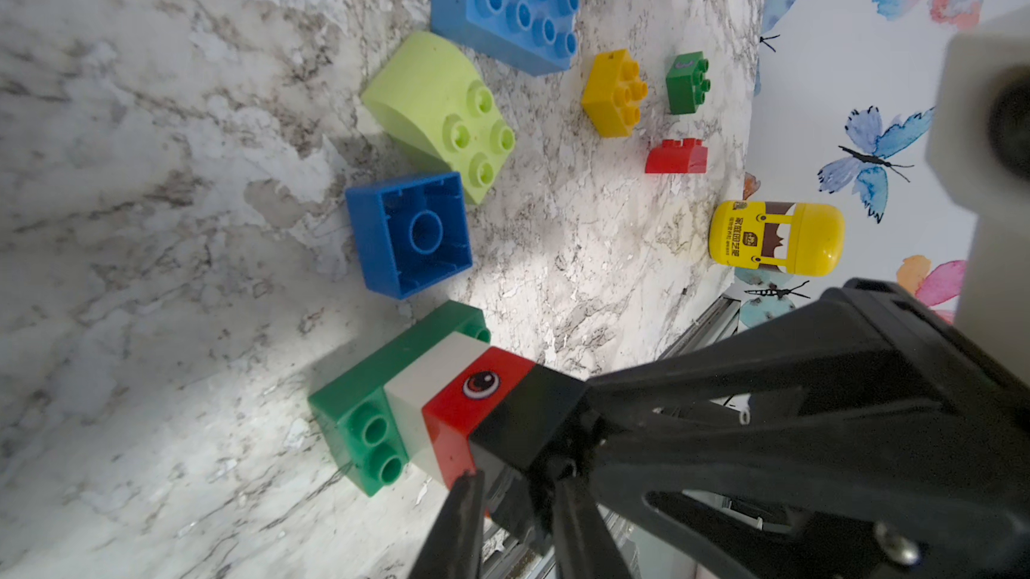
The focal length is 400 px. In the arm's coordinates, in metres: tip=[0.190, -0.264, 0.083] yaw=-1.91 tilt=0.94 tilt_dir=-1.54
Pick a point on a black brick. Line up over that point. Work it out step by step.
Black brick: pixel (530, 401)
Spot straight below the gripper: (503, 486)
Offset right in the image: about 0.017 m
Offset up in the image: about 0.011 m
Image right, in the arm's axes = (cos(yaw), sin(yaw)) = (cos(-1.91), sin(-1.91)) = (-0.333, -0.943)
Image up, in the arm's axes = (-sin(yaw), cos(yaw)) = (0.943, -0.333)
Move = offset right * image right + offset up * image up = 0.017 * (-0.333, -0.943) + 0.011 * (0.943, -0.333) = (0.005, -0.020) m
Target = tip + move = (0.190, -0.264) + (0.005, -0.020) = (0.195, -0.284) m
Distance to move = sqrt(0.005^2 + (-0.020)^2) = 0.021 m
Already lined up (within 0.02 m)? 0.021 >= 0.02, so no
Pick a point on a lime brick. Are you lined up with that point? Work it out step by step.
Lime brick: pixel (440, 113)
Spot straight below the gripper: (503, 486)
Offset right in the image: about 0.028 m, ignoring height (the point only appears left of the landing spot because of the viewpoint)
Offset up in the image: about 0.089 m
Image right, in the arm's axes = (cos(yaw), sin(yaw)) = (cos(-1.91), sin(-1.91)) = (-0.333, -0.943)
Image up, in the arm's axes = (-sin(yaw), cos(yaw)) = (0.943, -0.333)
Move = offset right * image right + offset up * image up = 0.028 * (-0.333, -0.943) + 0.089 * (0.943, -0.333) = (0.075, -0.056) m
Target = tip + move = (0.190, -0.264) + (0.075, -0.056) = (0.265, -0.320) m
Distance to move = sqrt(0.075^2 + (-0.056)^2) = 0.094 m
Lined up (within 0.02 m)? 0.094 >= 0.02, so no
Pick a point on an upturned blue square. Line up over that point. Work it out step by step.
Upturned blue square: pixel (409, 234)
Spot straight below the gripper: (503, 486)
Offset right in the image: about 0.011 m, ignoring height (the point only appears left of the landing spot because of the viewpoint)
Offset up in the image: about 0.053 m
Image right, in the arm's axes = (cos(yaw), sin(yaw)) = (cos(-1.91), sin(-1.91)) = (-0.333, -0.943)
Image up, in the arm's axes = (-sin(yaw), cos(yaw)) = (0.943, -0.333)
Move = offset right * image right + offset up * image up = 0.011 * (-0.333, -0.943) + 0.053 * (0.943, -0.333) = (0.046, -0.028) m
Target = tip + move = (0.190, -0.264) + (0.046, -0.028) = (0.236, -0.292) m
Distance to move = sqrt(0.046^2 + (-0.028)^2) = 0.054 m
Already lined up (within 0.02 m)? 0.054 >= 0.02, so no
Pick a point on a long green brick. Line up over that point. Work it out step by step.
Long green brick: pixel (363, 395)
Spot straight below the gripper: (503, 486)
Offset right in the image: about -0.005 m
Offset up in the image: about 0.007 m
Image right, in the arm's axes = (cos(yaw), sin(yaw)) = (cos(-1.91), sin(-1.91)) = (-0.333, -0.943)
Image up, in the arm's axes = (-sin(yaw), cos(yaw)) = (0.943, -0.333)
Move = offset right * image right + offset up * image up = -0.005 * (-0.333, -0.943) + 0.007 * (0.943, -0.333) = (0.008, 0.002) m
Target = tip + move = (0.190, -0.264) + (0.008, 0.002) = (0.198, -0.262) m
Distance to move = sqrt(0.008^2 + 0.002^2) = 0.008 m
Already lined up (within 0.02 m)? 0.008 < 0.02, so yes
